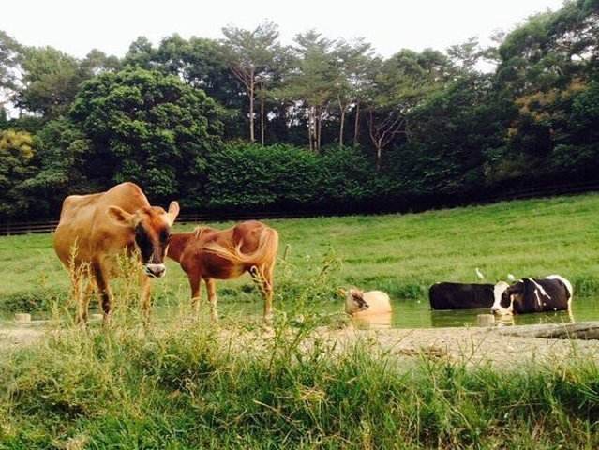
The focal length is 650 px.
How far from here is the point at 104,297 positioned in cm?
678

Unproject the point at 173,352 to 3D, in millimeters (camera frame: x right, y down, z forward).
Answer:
(-898, 914, 4664)

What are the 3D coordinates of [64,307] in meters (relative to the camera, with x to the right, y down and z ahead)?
(-1.84, 0.64, 5.10)

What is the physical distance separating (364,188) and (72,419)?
4062 cm

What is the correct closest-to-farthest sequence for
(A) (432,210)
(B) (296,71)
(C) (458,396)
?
(C) (458,396)
(A) (432,210)
(B) (296,71)

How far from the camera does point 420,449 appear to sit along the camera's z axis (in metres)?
3.62

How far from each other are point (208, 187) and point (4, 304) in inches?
1099

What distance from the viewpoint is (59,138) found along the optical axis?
43188 mm

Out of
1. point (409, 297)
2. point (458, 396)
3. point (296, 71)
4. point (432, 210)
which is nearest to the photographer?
point (458, 396)

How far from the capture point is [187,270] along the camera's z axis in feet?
29.7

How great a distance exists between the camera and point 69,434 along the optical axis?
13.4ft

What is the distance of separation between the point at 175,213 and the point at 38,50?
57.3 meters

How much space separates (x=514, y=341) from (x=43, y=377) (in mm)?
4012

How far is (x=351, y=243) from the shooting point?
2814 cm

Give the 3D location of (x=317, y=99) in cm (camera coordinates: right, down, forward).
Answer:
(134, -941, 4906)

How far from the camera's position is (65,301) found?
7.38 metres

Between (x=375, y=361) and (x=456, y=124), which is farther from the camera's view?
(x=456, y=124)

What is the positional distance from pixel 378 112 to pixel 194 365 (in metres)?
47.8

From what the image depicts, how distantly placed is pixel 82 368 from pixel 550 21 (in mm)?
39339

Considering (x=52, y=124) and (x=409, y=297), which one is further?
(x=52, y=124)

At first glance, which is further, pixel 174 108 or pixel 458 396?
pixel 174 108

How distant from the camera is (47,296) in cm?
566

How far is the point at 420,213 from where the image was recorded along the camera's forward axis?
126 feet
